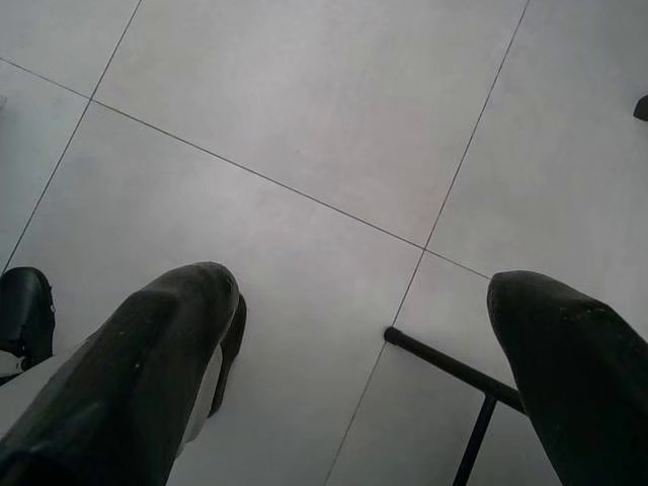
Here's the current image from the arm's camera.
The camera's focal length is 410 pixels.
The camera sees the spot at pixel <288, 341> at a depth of 24 in.
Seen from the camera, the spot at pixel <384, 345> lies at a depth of 24 in.
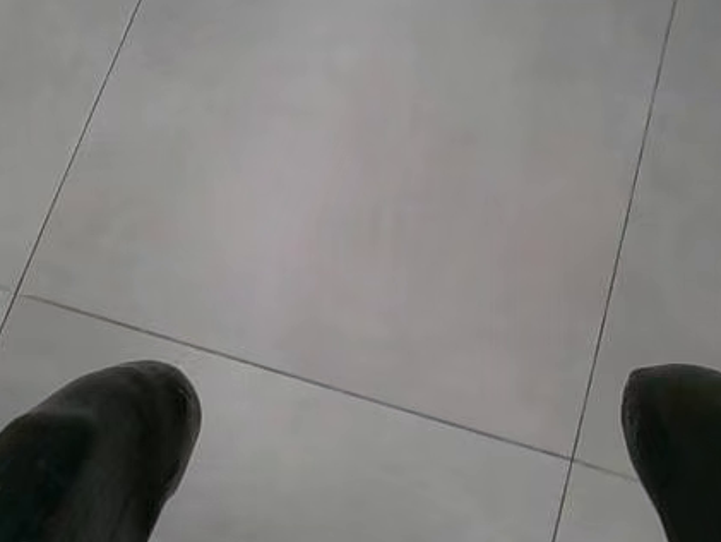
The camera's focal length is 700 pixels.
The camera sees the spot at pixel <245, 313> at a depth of 26 in.
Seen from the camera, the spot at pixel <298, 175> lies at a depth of 27 in.
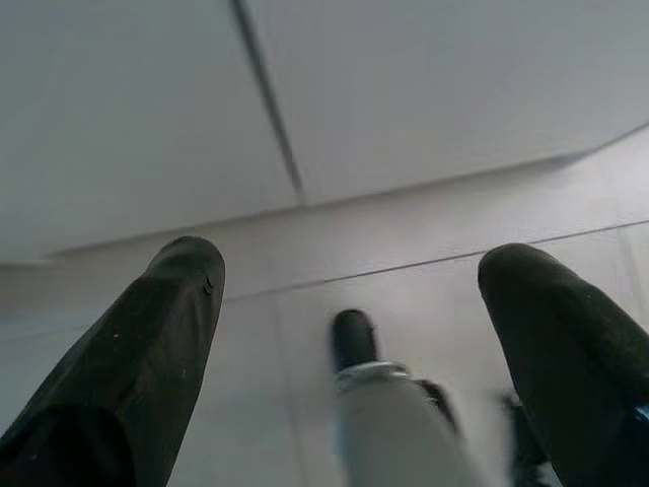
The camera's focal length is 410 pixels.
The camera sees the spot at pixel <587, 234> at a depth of 26 in.
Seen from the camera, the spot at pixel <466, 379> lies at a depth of 25 in.
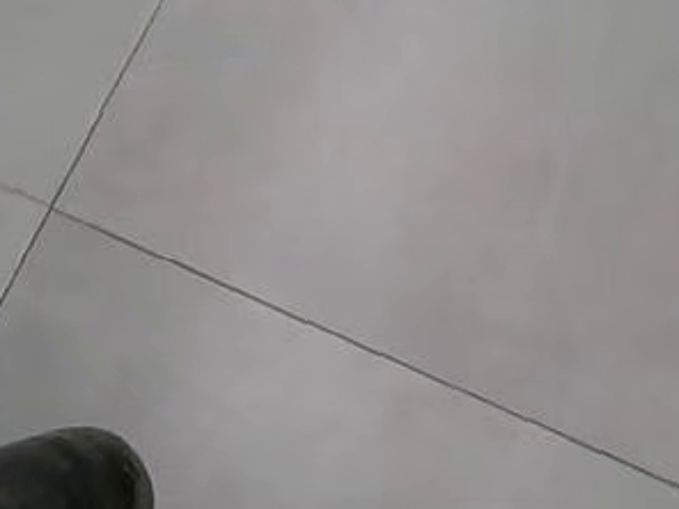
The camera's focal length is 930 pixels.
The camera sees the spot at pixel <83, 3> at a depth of 28 in.
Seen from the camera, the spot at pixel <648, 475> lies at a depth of 24 in.
